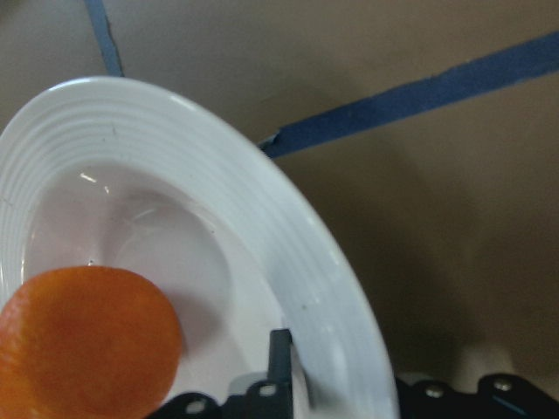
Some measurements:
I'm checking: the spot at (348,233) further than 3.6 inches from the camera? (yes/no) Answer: Yes.
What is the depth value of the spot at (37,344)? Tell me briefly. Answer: Around 5.4 inches.
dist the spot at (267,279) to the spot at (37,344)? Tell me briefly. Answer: Best guess: 3.4 inches.
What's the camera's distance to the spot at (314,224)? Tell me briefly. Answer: About 4.3 inches from the camera.
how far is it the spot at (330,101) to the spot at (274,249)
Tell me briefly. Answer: Best guess: 2.0 inches.
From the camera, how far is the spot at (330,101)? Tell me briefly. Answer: Close to 5.2 inches.
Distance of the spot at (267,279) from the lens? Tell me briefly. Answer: Somewhere near 4.8 inches.
